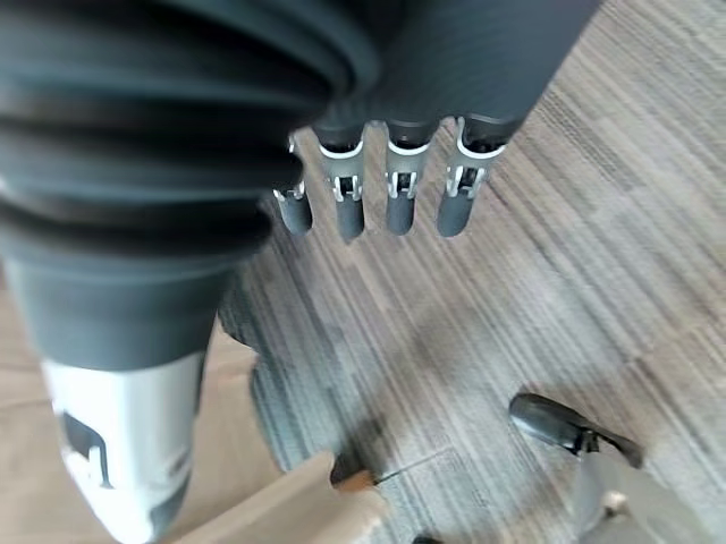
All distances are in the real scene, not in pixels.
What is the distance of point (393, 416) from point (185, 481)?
60.7 cm

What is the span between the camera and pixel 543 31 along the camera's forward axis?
2.84 inches

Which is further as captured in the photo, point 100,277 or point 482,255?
point 482,255

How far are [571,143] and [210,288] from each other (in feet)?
2.211

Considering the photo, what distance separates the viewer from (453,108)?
9.1 cm

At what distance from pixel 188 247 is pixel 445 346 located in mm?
608

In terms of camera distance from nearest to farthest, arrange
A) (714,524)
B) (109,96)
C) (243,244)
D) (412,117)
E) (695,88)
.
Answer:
(109,96) < (243,244) < (412,117) < (714,524) < (695,88)

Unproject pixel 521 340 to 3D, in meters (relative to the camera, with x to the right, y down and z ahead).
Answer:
(0.277, 0.080, 0.572)

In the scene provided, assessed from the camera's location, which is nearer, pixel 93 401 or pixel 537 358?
pixel 93 401

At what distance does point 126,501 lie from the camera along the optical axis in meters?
0.078

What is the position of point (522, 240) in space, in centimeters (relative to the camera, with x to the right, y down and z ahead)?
(28.6, -8.1, 58.7)

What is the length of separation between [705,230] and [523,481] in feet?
1.433

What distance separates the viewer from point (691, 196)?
49.5 centimetres

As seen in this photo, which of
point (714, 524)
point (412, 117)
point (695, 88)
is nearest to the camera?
point (412, 117)

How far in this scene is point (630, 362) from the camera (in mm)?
506

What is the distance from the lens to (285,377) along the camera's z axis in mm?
769

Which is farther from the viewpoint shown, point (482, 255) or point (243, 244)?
point (482, 255)

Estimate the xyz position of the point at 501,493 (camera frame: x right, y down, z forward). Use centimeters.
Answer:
(24.2, 31.8, 56.2)

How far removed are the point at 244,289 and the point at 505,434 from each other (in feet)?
2.022

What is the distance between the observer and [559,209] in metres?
0.567

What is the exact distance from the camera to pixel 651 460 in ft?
1.581

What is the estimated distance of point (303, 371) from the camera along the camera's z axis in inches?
29.55

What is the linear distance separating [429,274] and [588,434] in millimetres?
330
